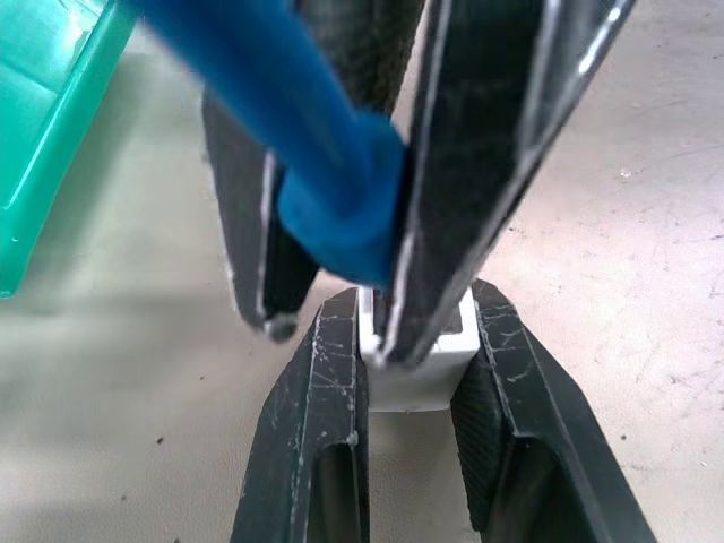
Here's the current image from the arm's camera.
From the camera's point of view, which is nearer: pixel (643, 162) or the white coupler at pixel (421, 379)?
The nearer one is the white coupler at pixel (421, 379).

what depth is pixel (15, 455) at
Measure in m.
Looks like 0.092 m.

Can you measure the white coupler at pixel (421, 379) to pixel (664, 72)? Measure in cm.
I'd say 12.3 cm.

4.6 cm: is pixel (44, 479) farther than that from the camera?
yes

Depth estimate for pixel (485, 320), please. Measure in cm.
The camera is 7.2 cm from pixel (485, 320).

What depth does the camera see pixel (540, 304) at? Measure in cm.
Its depth is about 9.9 cm.

